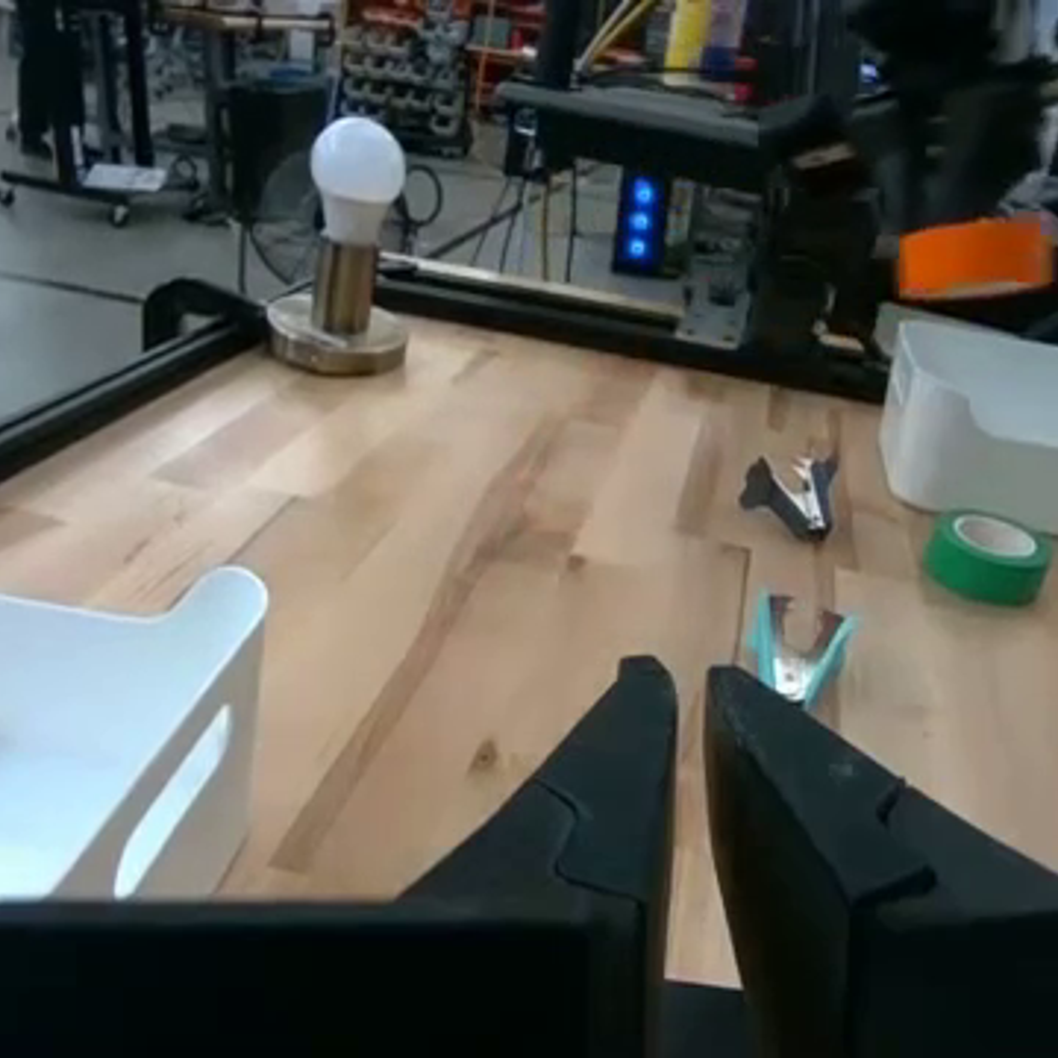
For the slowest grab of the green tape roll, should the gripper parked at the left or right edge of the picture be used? left
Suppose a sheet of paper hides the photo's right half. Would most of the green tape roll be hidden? yes
